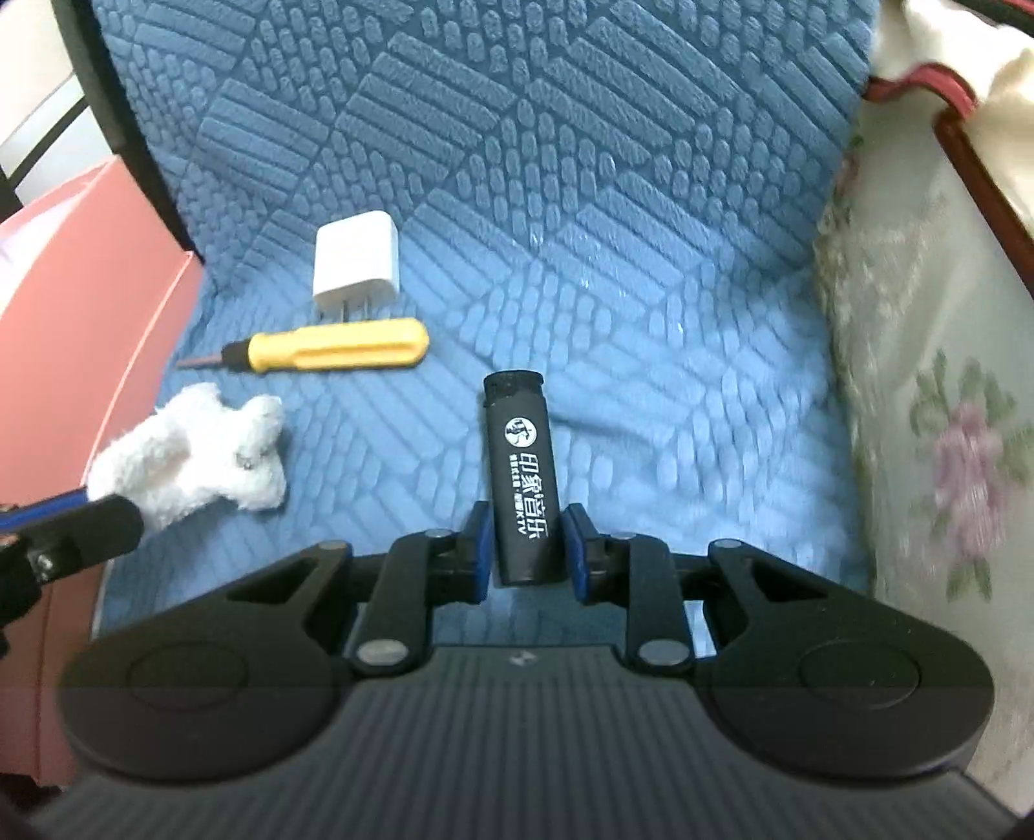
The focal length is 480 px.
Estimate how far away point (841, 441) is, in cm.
17.3
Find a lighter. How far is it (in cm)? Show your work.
Location: (520, 478)
Edge pixels: (490, 481), (555, 475)
Apparent size = sqrt((555 - 490)**2 + (481 - 475)**2) = 65 px
Actual size ~ 2.1 cm
Depth = focal length * actual size / apparent size = 480 * 2.1 / 65 = 15.5 cm
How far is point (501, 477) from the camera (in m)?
0.154
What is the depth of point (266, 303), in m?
0.245
